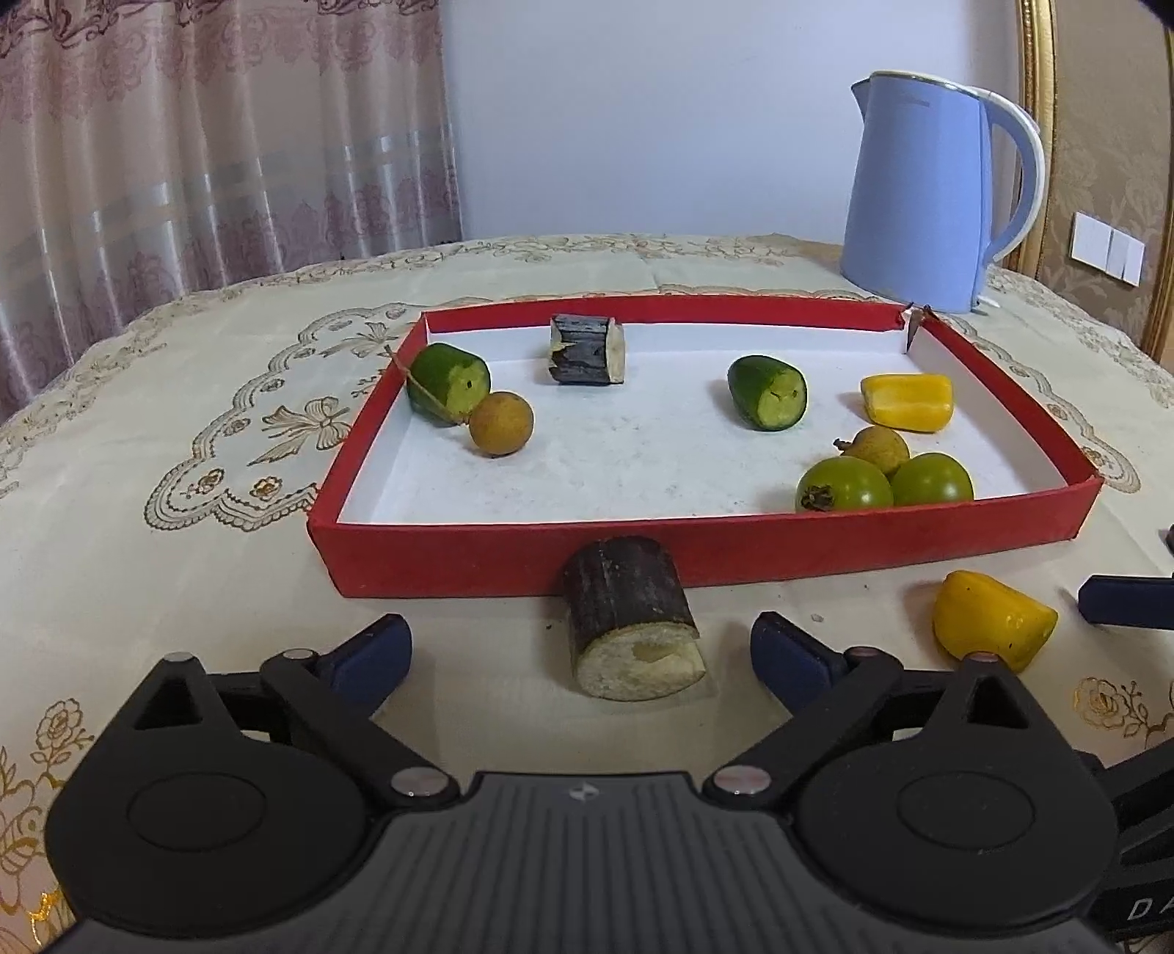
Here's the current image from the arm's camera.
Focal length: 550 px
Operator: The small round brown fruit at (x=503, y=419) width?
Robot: 2.7cm
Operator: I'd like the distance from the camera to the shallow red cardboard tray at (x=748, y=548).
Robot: 15.9cm
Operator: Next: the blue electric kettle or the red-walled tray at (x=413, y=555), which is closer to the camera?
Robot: The red-walled tray
